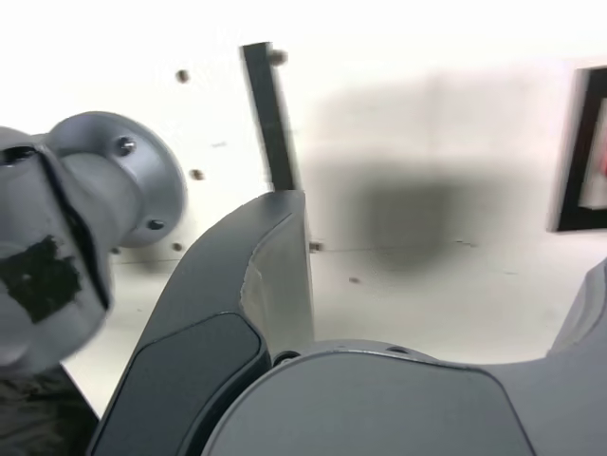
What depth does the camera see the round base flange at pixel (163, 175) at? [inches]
about 10.2 in

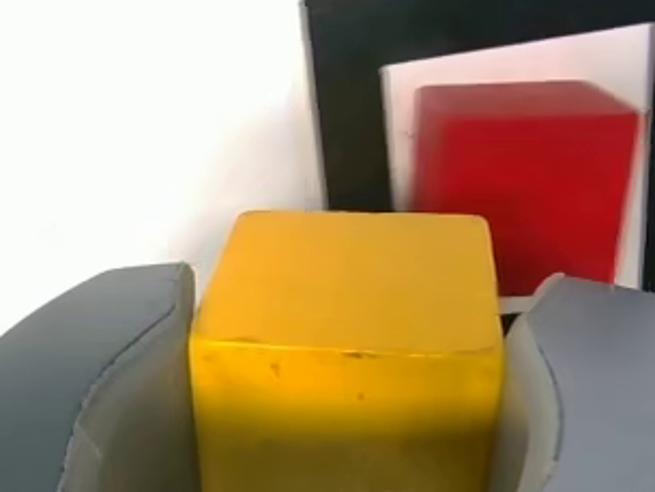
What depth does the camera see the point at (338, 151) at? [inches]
about 8.8 in

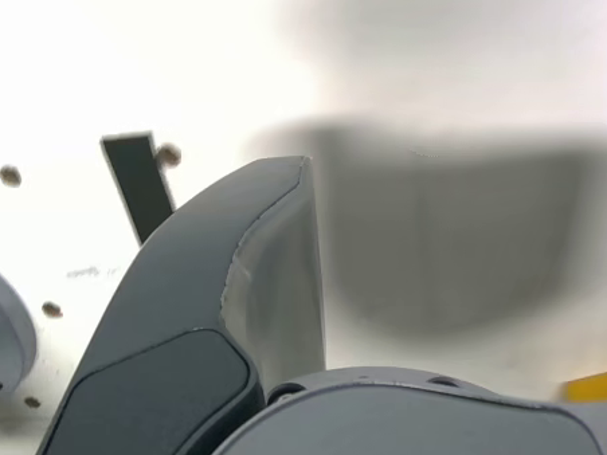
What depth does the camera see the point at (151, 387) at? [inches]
about 2.7 in

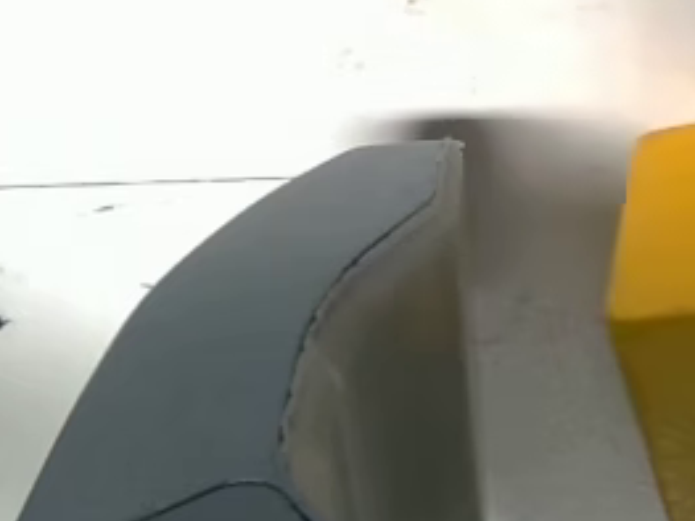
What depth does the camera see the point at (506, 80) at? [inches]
about 5.4 in

